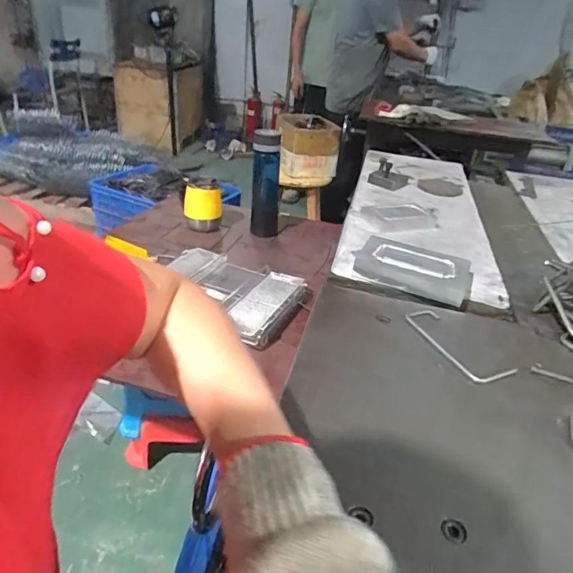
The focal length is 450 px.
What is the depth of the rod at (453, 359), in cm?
49.1
